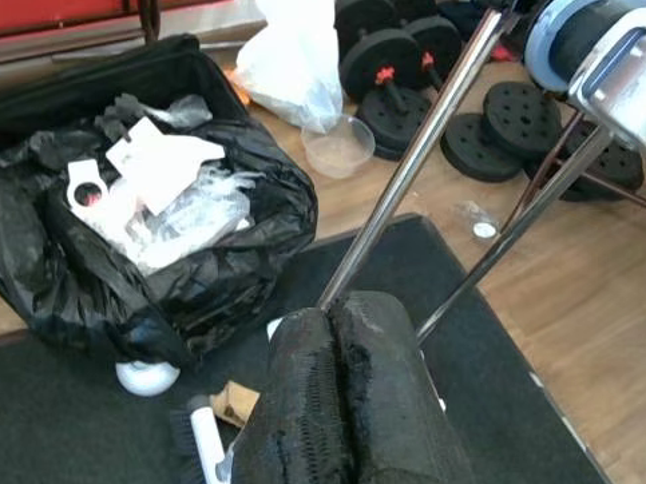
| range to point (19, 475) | 777 mm |
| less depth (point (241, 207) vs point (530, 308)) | point (241, 207) |
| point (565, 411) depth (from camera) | 1023 mm |
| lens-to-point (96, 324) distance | 719 mm |
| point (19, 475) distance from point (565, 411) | 929 mm |
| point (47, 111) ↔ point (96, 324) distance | 372 mm |
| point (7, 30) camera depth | 985 mm |
